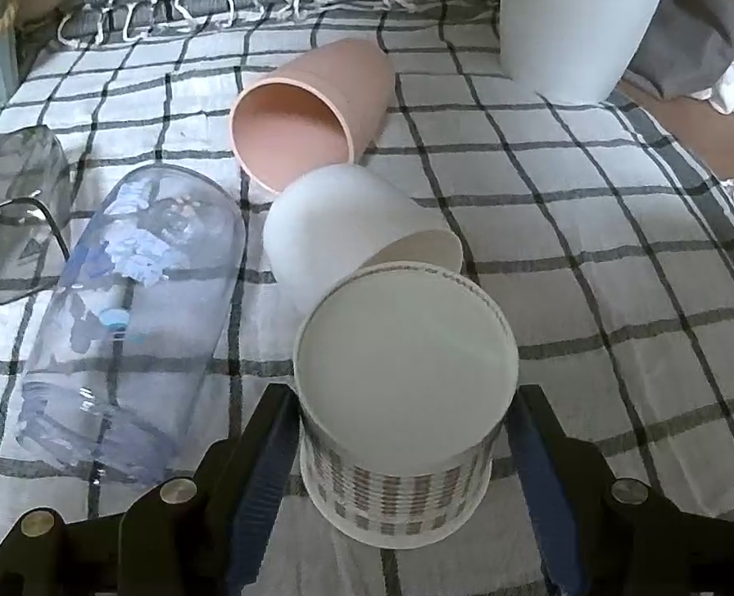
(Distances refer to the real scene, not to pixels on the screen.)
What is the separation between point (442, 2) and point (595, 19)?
202mm

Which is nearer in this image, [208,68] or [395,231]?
[395,231]

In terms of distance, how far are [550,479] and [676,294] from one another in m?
0.217

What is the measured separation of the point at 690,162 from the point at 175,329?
0.365 m

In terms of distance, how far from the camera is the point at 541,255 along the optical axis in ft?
0.856

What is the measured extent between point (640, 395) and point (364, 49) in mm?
255

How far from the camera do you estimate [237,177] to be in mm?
292

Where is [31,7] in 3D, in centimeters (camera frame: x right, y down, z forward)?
(-36.6, -29.8, 38.1)

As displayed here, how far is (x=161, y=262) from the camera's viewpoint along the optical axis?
6.54 inches

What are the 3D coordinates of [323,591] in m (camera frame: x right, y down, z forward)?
(-0.017, 0.104, 0.157)

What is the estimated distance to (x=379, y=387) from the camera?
107 mm

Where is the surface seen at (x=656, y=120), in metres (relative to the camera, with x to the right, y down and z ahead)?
(0.240, -0.146, 0.351)

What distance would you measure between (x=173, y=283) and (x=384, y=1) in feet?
1.370

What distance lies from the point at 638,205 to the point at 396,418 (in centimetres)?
26.8

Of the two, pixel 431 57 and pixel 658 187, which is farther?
pixel 431 57

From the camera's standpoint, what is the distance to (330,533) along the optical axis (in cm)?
17.1

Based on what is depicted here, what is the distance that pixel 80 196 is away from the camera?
279 mm

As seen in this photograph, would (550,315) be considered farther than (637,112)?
No

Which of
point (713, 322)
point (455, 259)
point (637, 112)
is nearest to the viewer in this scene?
point (455, 259)

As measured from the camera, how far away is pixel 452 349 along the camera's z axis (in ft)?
0.364

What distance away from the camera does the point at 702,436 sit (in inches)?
7.54

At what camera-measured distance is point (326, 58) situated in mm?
260

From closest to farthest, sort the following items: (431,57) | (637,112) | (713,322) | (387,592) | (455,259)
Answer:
(387,592)
(455,259)
(713,322)
(637,112)
(431,57)
